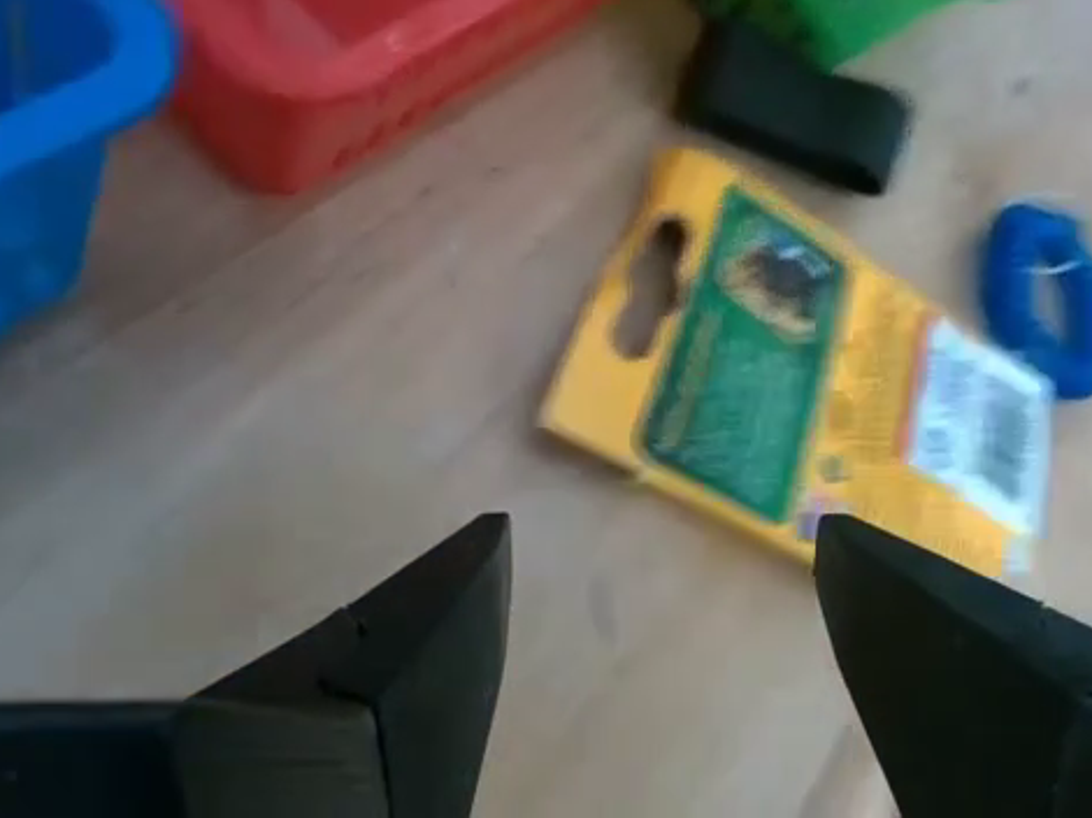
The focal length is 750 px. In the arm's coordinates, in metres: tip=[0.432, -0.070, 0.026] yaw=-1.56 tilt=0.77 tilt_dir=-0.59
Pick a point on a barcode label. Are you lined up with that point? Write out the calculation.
Barcode label: at (981, 407)
Where the gripper would land if lowered vertically: (581, 550)
Offset right in the image: about 0.092 m
Offset up in the image: about 0.033 m
Image right, in the arm's axes = (cos(yaw), sin(yaw)) = (cos(-1.56), sin(-1.56)) = (0.011, -1.000)
Image up, in the arm's axes = (-sin(yaw), cos(yaw)) = (1.000, 0.011)
Move = offset right * image right + offset up * image up = 0.092 * (0.011, -1.000) + 0.033 * (1.000, 0.011) = (0.034, -0.092) m
Goal = tip + move = (0.432, -0.070) + (0.034, -0.092) = (0.466, -0.162) m
Distance to move = sqrt(0.034^2 + (-0.092)^2) = 0.098 m
Lined up (within 0.02 m)? 0.098 >= 0.02, so no
